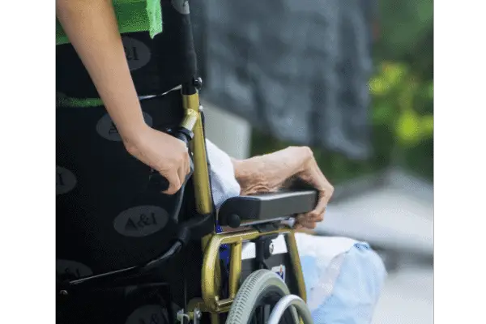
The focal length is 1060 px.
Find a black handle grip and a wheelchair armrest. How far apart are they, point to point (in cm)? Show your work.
Black handle grip: pixel (163, 181), depth: about 180.2 cm
Wheelchair armrest: pixel (266, 207), depth: about 195.1 cm
Gap in the image plane: about 18.5 cm
Depth gap = 195.1 - 180.2 = 14.9 cm
Distance = sqrt(gap in the image plane^2 + depth gap^2) = sqrt(18.5^2 + 14.9^2) = 23.8 cm
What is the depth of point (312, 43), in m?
2.409
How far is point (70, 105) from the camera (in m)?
1.801
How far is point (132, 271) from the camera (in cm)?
184.2
